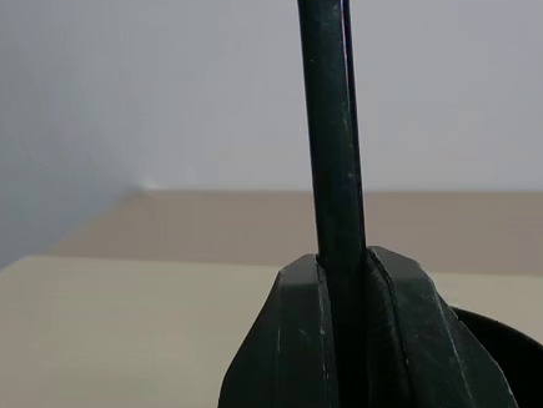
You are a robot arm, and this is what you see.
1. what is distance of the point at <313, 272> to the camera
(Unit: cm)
The point at <313, 272> sits 8.4 cm from the camera.
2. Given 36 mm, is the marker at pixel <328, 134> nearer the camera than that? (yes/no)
no
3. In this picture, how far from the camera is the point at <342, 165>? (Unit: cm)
From the viewpoint of this photo, the point at <342, 165> is 9.0 cm away.
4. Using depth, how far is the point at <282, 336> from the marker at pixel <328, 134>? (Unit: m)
The distance separating the point at <282, 336> and the marker at pixel <328, 134> is roughly 0.040 m.
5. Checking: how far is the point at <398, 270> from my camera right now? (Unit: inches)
Along the camera's viewing axis, the point at <398, 270> is 3.2 in out.
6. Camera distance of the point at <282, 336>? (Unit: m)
From the viewpoint of this photo, the point at <282, 336> is 0.067 m away.
